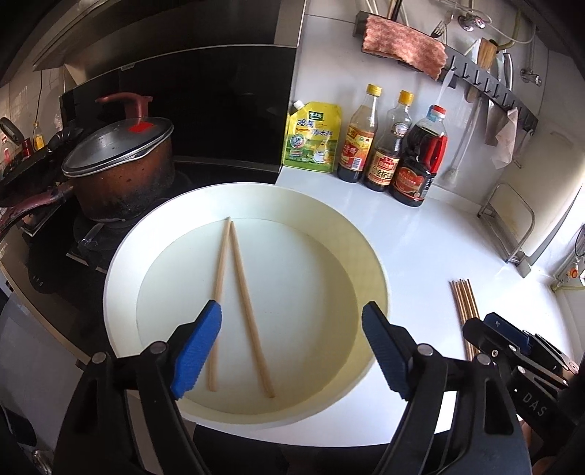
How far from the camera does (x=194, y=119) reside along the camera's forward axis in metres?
0.44

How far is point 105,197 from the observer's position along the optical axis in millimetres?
213

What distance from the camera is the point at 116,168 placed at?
198mm

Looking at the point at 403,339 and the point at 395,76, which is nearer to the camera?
the point at 403,339

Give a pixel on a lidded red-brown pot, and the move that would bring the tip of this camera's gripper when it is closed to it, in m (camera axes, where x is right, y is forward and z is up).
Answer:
(121, 164), offset (-0.206, 0.069, 0.132)

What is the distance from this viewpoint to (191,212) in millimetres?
286

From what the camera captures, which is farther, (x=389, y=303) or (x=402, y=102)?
(x=402, y=102)

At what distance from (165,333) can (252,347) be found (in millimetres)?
93

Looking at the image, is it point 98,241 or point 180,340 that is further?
point 98,241

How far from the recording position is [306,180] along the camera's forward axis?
0.50m

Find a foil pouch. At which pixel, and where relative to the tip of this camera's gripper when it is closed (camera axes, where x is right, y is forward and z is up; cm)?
(313, 140), offset (5.2, 37.3, 28.9)

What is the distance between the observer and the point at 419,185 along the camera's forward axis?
1.490 ft

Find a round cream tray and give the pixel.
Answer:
(369, 240)

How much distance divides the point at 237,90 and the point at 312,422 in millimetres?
571

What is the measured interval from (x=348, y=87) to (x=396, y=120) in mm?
139

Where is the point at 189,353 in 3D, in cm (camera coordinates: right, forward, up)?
(-3.9, 7.2, -4.1)

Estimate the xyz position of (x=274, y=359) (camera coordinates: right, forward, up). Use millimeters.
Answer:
(-17, 195, -110)

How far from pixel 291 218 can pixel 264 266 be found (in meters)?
0.09

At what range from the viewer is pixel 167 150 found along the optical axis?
0.885ft

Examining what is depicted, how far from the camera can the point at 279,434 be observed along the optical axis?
0.16 metres
